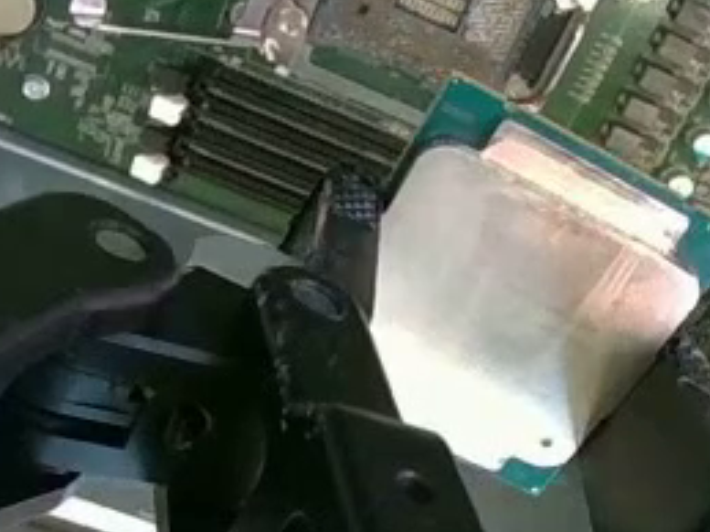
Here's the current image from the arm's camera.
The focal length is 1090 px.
**Question:** Is it the case that the point at (541,20) lies farther from the camera than the point at (344,316)?
**Answer:** Yes

**Question:** For this image, determine the depth of the point at (97,78). (Unit: m) Roughly is fine. Digits only.
**Answer:** 0.34

**Question:** What distance separates the point at (513,152) from the camera? (Unit: m) Roughly is fine. Digits only.
**Answer:** 0.14

